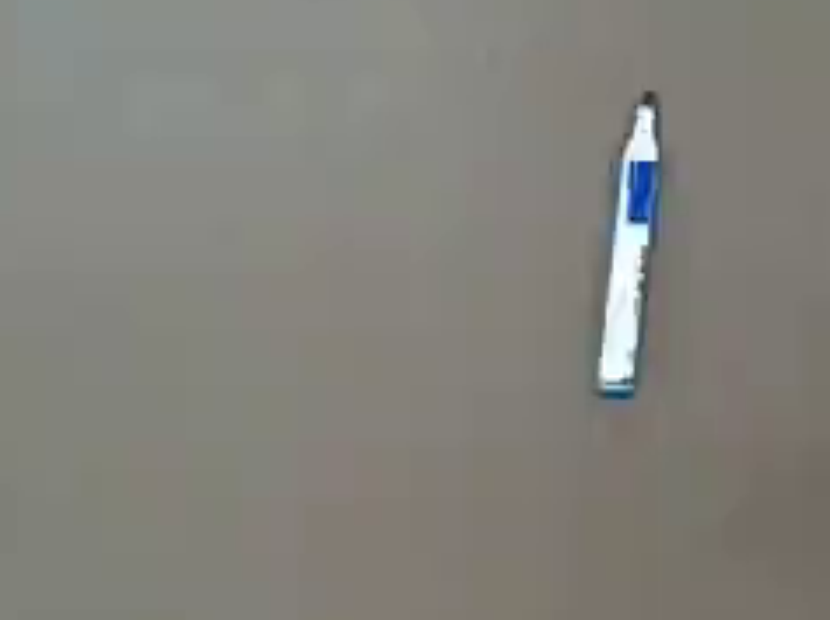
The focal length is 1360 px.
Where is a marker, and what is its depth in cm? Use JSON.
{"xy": [635, 169], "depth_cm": 60.2}
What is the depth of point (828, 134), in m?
0.601
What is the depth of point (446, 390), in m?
0.623
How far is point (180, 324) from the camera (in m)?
0.623
